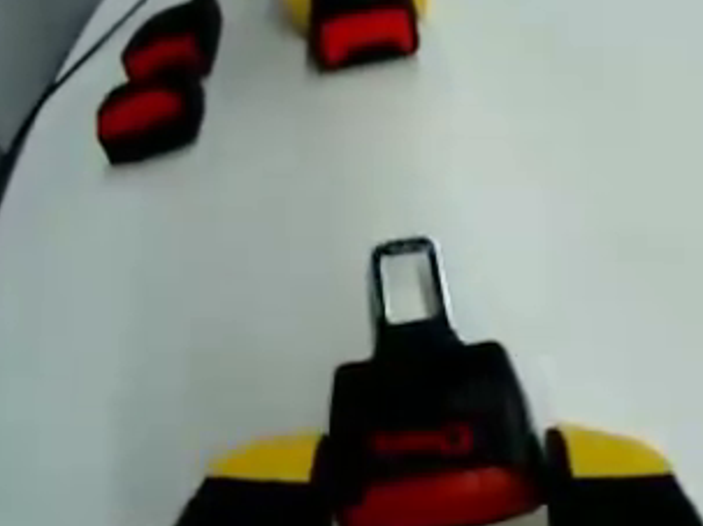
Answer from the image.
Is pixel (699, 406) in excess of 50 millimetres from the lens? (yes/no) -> yes
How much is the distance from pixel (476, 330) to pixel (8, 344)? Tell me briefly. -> The Euclidean distance from pixel (476, 330) to pixel (8, 344) measures 202 millimetres.
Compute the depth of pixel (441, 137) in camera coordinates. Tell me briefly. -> From where the picture was taken, pixel (441, 137) is about 194 millimetres away.
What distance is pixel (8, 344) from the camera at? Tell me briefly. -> Pixel (8, 344) sits 182 millimetres from the camera.
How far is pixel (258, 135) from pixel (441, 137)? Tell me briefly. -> The estimated distance from pixel (441, 137) to pixel (258, 135) is 84 millimetres.
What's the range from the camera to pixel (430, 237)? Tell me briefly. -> Seen from the camera, pixel (430, 237) lies at a depth of 169 millimetres.
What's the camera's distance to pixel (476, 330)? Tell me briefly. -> The z-distance from the camera to pixel (476, 330) is 149 millimetres.
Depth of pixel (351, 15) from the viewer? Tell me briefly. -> From where the picture was taken, pixel (351, 15) is about 204 millimetres away.
